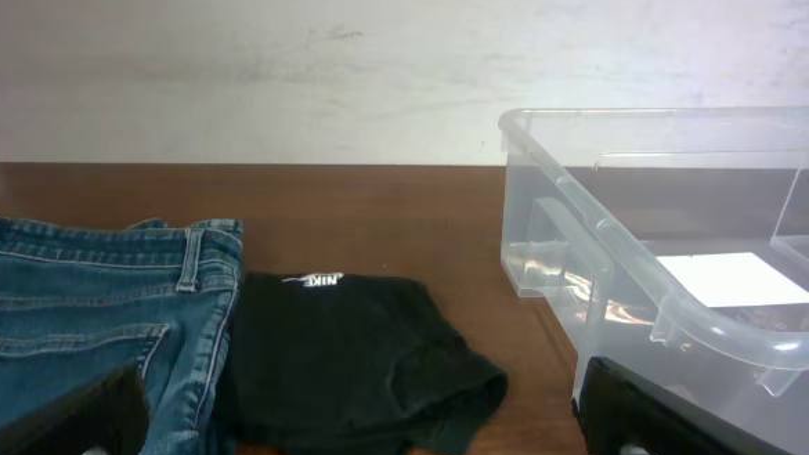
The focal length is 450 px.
Prompt: You're trying to reach the denim seen at (x=60, y=304). Move left or right?
Response: left

Prompt: How much does the wrist need to advance for the fingertips to be even with the denim seen at (x=60, y=304) (centimetres)? Number only.
Response: 18.5

